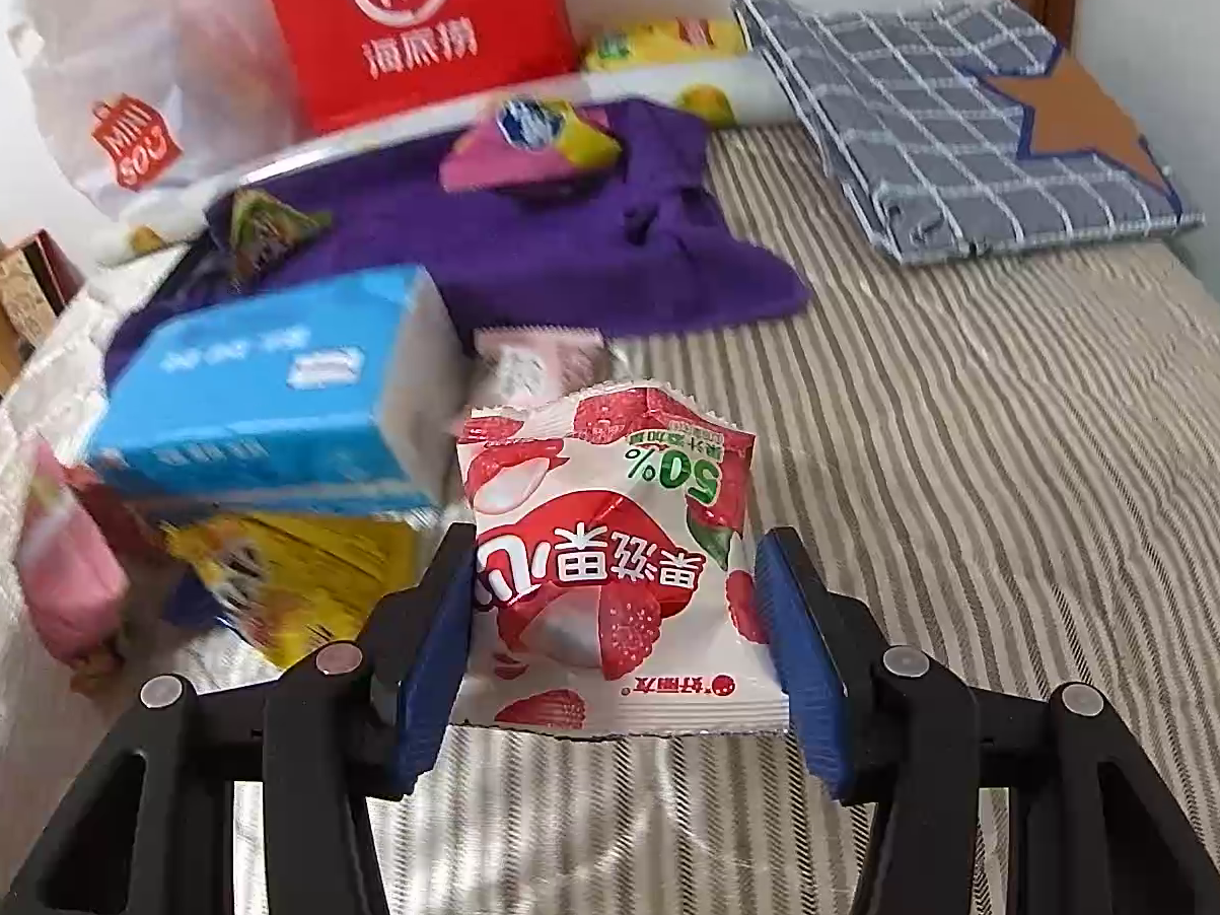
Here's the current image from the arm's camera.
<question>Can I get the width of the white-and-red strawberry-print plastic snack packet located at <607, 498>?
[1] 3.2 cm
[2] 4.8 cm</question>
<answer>[2]</answer>
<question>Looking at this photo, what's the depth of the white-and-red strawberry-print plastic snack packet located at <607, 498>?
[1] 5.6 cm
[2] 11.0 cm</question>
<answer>[2]</answer>
